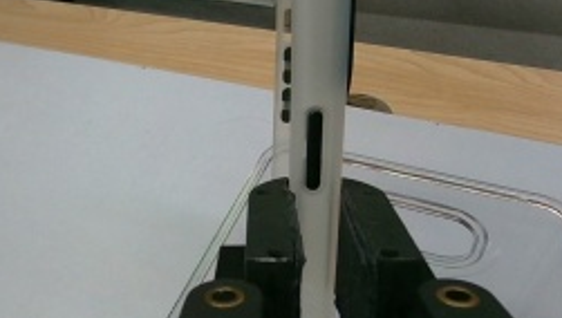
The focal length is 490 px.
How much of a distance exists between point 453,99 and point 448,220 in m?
0.120

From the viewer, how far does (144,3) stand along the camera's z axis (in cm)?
157.3

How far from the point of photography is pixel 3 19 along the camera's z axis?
45.6 centimetres

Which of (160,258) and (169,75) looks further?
(169,75)

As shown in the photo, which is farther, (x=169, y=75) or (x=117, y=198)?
(x=169, y=75)

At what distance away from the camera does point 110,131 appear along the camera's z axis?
0.973 feet

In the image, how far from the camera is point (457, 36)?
1.433 metres

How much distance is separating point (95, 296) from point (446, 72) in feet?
0.870

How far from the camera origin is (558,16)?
145.8 centimetres

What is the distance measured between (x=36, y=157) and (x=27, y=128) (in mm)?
31

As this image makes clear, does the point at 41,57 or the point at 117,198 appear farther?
the point at 41,57

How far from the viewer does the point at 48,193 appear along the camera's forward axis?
0.264 m

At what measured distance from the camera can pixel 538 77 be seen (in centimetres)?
33.1

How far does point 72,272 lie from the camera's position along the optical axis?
0.226m

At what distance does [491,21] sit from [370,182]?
141.0cm

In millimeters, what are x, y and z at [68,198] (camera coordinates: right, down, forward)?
(-115, 21, 260)

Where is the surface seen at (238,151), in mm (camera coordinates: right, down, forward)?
(-24, -4, 275)

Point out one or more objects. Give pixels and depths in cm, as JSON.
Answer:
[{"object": "case", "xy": [314, 90], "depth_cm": 7.5}]
